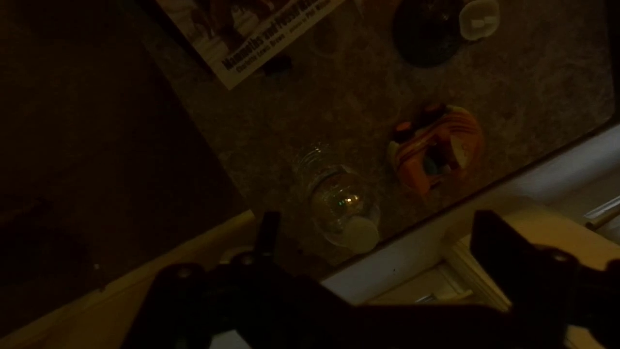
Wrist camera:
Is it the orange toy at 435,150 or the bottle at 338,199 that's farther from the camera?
the orange toy
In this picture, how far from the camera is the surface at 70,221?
around 0.962 m
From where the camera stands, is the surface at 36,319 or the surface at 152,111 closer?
the surface at 152,111
